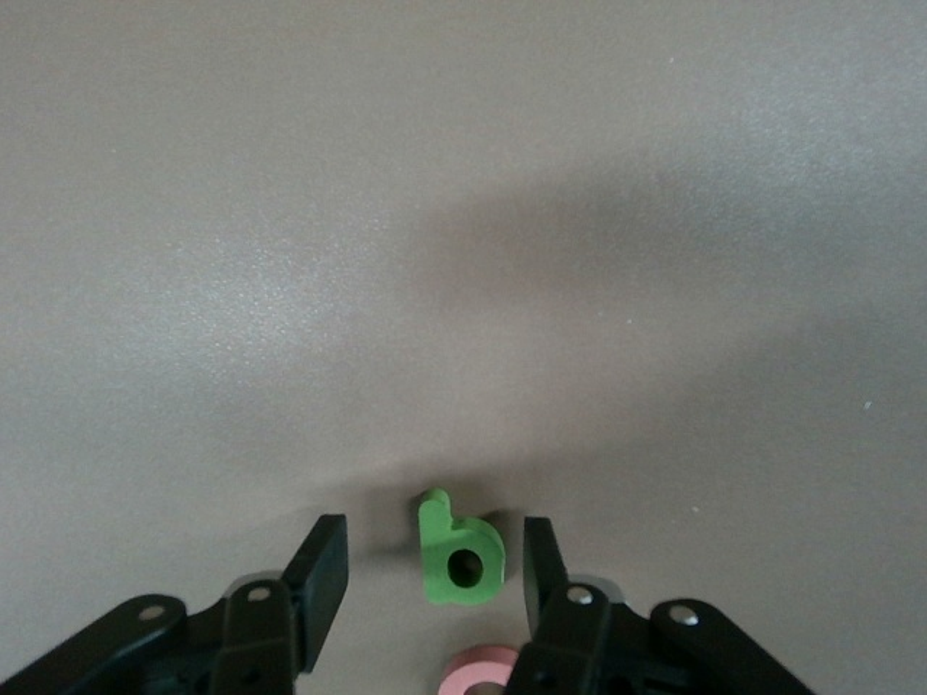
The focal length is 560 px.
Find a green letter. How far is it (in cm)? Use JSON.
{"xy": [458, 548], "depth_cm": 16.1}
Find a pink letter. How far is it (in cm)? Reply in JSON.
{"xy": [480, 669], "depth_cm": 16.6}
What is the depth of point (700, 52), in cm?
14.5
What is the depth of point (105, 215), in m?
0.16
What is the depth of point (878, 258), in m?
0.15
